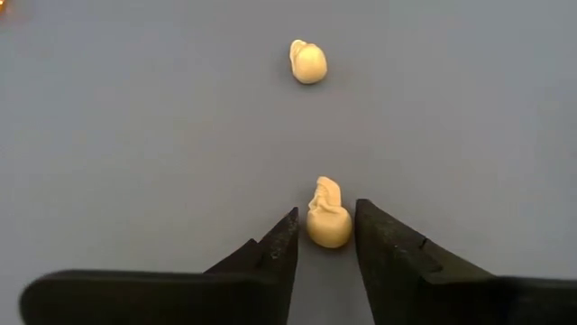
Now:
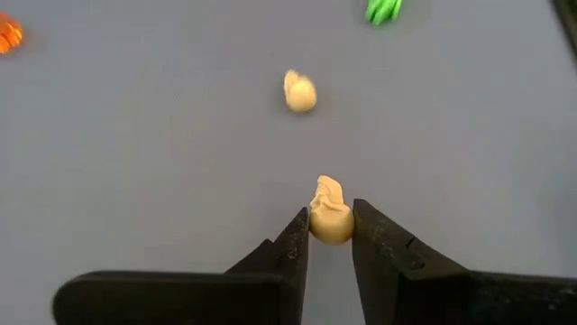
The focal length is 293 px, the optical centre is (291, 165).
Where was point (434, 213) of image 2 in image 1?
[459, 196]
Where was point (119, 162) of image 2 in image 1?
[108, 138]
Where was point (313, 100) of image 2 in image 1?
[323, 70]
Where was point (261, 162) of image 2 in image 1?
[264, 139]
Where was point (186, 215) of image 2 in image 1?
[180, 196]
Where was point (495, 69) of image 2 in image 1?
[529, 36]
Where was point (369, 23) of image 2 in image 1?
out of view
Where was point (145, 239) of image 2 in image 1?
[135, 223]
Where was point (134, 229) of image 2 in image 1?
[123, 212]
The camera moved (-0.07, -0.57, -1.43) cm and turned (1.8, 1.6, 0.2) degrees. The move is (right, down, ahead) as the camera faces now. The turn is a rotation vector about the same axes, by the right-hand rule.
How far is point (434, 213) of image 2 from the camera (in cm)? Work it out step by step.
Match in image 1: (459, 196)
Lens distortion: small
With the camera's turn undone = (459, 196) rotated by (-1.8, -1.6, -0.2) degrees = (449, 204)
Disparity in x = 449 − 434 = 15 px
Pixels from centre = 449 − 291 = 158 px
Depth = (focal length × move right − pixels from centre × move ahead) ÷ disparity = (293 × (-0.07) − 158 × (-1.43)) ÷ 15 = (-20.51 − (-225.94)) ÷ 15 = 205.43 ÷ 15 = 13.7 cm
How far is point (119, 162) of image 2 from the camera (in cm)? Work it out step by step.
Match in image 1: (108, 138)
Lens distortion: small
With the camera's turn undone = (108, 138) rotated by (-1.8, -1.6, -0.2) degrees = (97, 148)
Disparity in x = 97 − 119 = -22 px
Pixels from centre = 97 − 291 = -194 px
Depth = (focal length × move right − pixels from centre × move ahead) ÷ disparity = (293 × (-0.07) − (-194) × (-1.43)) ÷ (-22) = (-20.51 − 277.42) ÷ (-22) = -297.93 ÷ (-22) = 13.5 cm
